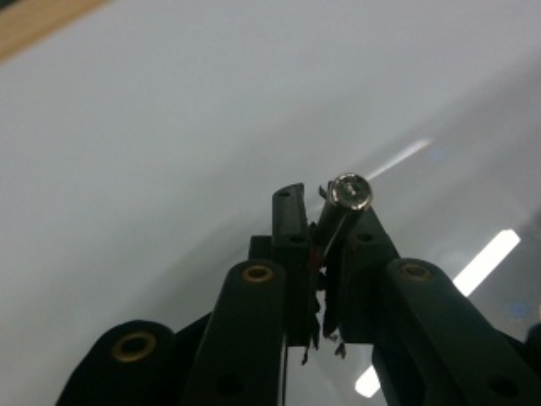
The camera sees pixel (29,41) at a depth of 229 mm.
Straight-line distance, pixel (322,109) to pixel (29,41): 188 mm.
The segment joining pixel (431,215) and pixel (293,148) has a length of 71 mm.
The depth gap between pixel (431,215) and the farther pixel (301,26) is 48 mm.
Pixel (286,161) is at a depth of 177 mm.
A string stretched from pixel (286,161) to pixel (301,26) would measure 89 mm.
The distance from the camera to pixel (322,109) is 188 mm.
Pixel (200,298) appears at a camera distance of 154 mm.
